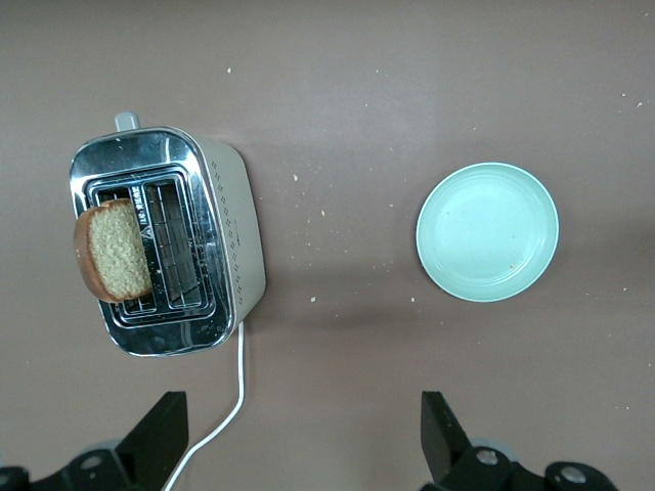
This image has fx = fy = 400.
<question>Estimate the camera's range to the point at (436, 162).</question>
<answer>approx. 56.7 cm</answer>
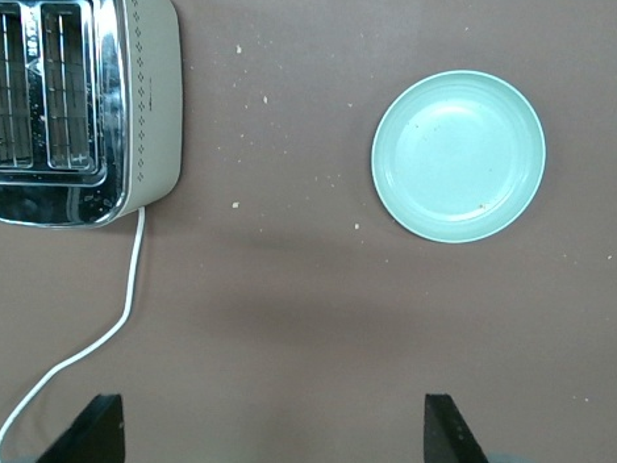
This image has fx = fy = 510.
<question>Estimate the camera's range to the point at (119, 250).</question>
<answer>approx. 65.0 cm</answer>
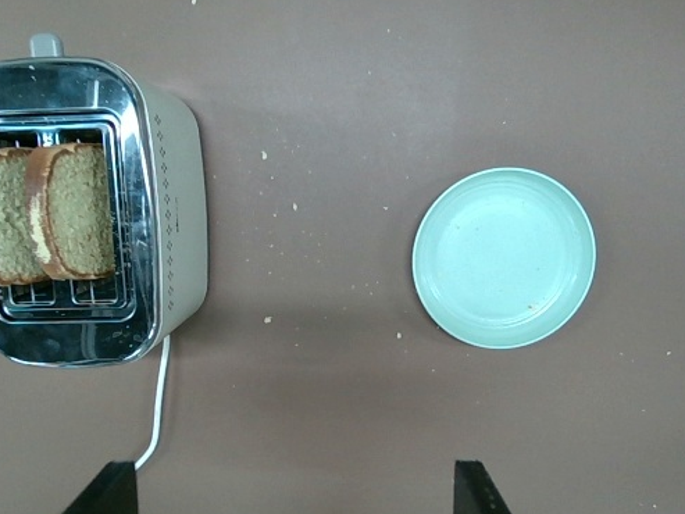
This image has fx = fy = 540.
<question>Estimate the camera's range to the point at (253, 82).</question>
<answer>approx. 58.2 cm</answer>
